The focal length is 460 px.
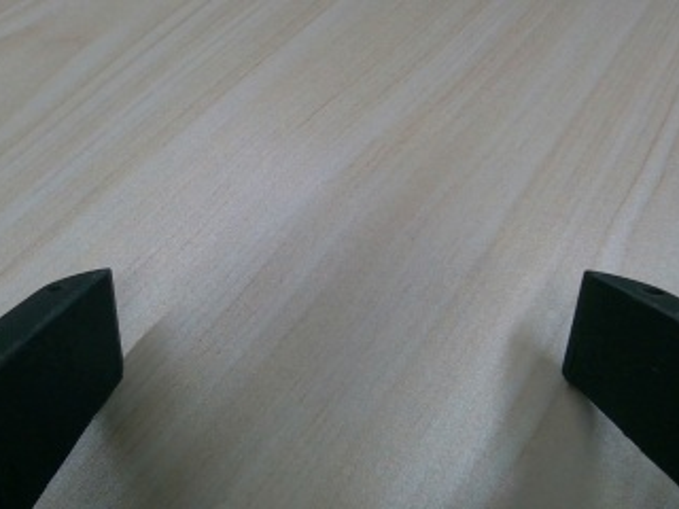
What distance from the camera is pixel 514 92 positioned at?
14.4cm

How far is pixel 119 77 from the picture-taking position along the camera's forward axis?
0.136 m

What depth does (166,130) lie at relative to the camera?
0.422ft

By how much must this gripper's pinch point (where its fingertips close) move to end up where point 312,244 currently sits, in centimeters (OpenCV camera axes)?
(-0.7, -1.0, 0.2)

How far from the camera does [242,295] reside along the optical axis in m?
0.108

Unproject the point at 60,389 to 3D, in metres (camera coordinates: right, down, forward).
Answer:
(-0.042, 0.020, 0.065)

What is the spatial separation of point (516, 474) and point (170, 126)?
122mm

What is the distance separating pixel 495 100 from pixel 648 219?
0.172 feet

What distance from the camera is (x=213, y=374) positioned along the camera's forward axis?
0.328 ft

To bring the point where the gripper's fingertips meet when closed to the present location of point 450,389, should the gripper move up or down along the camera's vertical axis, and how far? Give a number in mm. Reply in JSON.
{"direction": "down", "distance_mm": 22}

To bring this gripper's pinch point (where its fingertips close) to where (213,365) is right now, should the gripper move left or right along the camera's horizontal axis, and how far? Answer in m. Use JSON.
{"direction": "left", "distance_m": 0.028}

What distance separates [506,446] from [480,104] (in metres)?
0.095

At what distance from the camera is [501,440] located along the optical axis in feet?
0.325

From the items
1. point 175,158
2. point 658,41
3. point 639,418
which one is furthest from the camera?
point 658,41

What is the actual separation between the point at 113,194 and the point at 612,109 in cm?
14.6

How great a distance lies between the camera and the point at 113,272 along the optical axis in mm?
108

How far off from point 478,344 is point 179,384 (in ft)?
0.223

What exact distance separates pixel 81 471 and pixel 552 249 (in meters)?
0.120

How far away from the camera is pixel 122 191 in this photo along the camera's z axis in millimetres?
119

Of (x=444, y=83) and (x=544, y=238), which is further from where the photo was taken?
(x=444, y=83)

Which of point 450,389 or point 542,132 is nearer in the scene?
point 450,389

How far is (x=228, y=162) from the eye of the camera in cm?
12.5

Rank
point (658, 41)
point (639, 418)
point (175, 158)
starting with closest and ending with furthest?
1. point (639, 418)
2. point (175, 158)
3. point (658, 41)

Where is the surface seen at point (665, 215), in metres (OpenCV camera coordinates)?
(0.085, -0.010, 0.128)

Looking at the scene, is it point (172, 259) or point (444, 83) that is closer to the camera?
point (172, 259)

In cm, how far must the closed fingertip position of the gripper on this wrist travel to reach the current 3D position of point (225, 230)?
3.2

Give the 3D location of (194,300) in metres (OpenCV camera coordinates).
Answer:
(-0.035, 0.011, 0.107)
